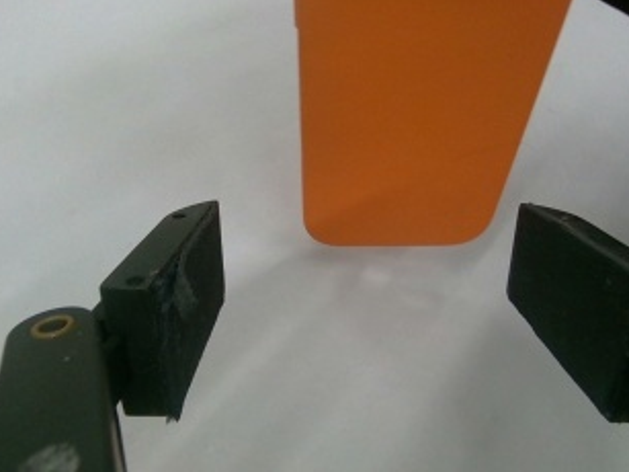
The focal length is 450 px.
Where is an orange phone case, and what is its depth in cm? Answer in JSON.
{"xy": [425, 50], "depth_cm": 12.8}
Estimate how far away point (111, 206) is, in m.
0.191
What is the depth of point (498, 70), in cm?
13.1
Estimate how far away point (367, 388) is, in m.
0.172
